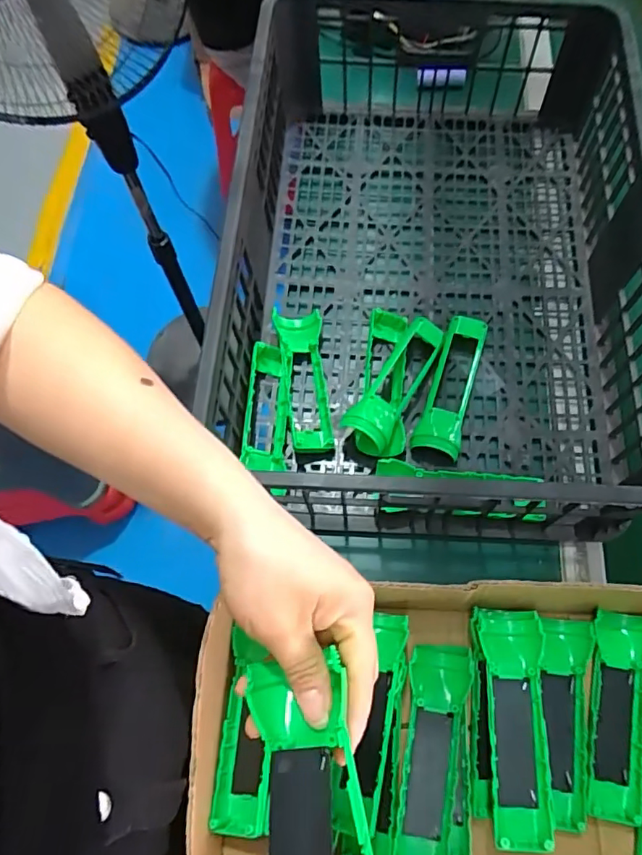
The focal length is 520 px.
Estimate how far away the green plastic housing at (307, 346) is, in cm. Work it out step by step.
Edges: (297, 318), (311, 454)
Real span: about 14.6 cm
Span in pixels = sqrt((311 - 297)^2 + (454 - 318)^2) = 137 px
Distance = focal length * real span / span in pixels = 520 * 14.6 / 137 = 55.4 cm
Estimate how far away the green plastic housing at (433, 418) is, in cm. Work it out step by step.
Edges: (476, 318), (433, 450)
Real span: about 14.7 cm
Span in pixels = sqrt((476 - 433)^2 + (450 - 318)^2) = 139 px
Distance = focal length * real span / span in pixels = 520 * 14.7 / 139 = 55.0 cm
